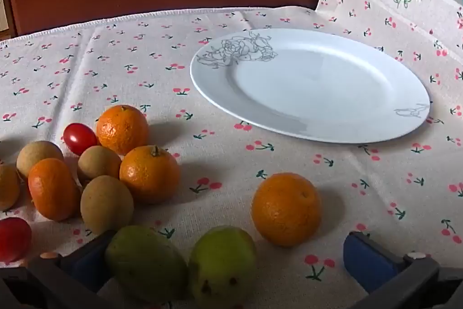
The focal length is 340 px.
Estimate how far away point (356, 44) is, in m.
0.333
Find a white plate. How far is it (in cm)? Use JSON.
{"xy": [311, 85], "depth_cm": 27.6}
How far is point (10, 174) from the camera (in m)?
0.166
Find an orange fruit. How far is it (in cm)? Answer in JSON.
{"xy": [286, 203], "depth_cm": 14.6}
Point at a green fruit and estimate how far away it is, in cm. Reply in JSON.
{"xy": [145, 263], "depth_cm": 11.2}
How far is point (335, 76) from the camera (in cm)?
29.3
